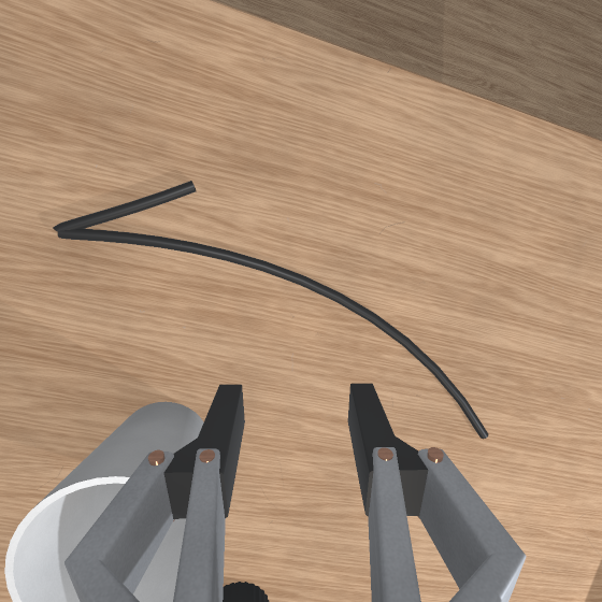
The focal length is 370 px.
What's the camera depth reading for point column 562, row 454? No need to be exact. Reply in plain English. Looks like 300 millimetres.
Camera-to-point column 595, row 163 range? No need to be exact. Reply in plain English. 262 millimetres from the camera.
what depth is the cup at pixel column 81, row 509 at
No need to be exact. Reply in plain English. It's about 197 millimetres away.
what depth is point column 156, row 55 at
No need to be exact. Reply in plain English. Looks like 213 millimetres.
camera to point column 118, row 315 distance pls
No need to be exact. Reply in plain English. Point column 118, row 315 sits about 233 millimetres away.
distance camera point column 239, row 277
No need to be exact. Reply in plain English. The camera is 240 millimetres from point column 239, row 277.
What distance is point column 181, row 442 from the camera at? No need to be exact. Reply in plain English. About 197 millimetres from the camera.
